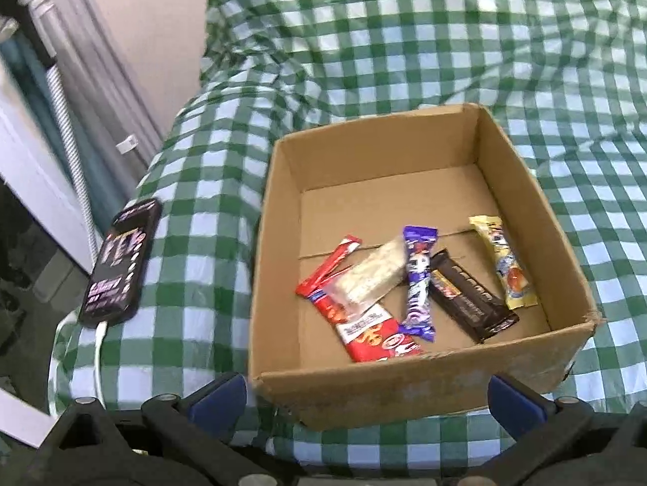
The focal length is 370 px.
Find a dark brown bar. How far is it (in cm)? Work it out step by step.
Location: (473, 295)
Opposite edges: (449, 316), (480, 283)
Apparent span = √((480 − 449)² + (316 − 283)²) = 45 px
Real span ≈ 4.8 cm
Distance = focal length × real span ÷ apparent span = 370 × 4.8 ÷ 45 = 39.5 cm
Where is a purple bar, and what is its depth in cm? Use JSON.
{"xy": [419, 283], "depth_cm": 37.2}
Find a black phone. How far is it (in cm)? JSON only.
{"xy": [122, 261], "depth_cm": 31.4}
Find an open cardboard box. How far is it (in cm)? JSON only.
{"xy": [409, 392], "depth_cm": 29.7}
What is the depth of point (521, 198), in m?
0.376
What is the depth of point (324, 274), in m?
0.427
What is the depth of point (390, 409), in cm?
32.5
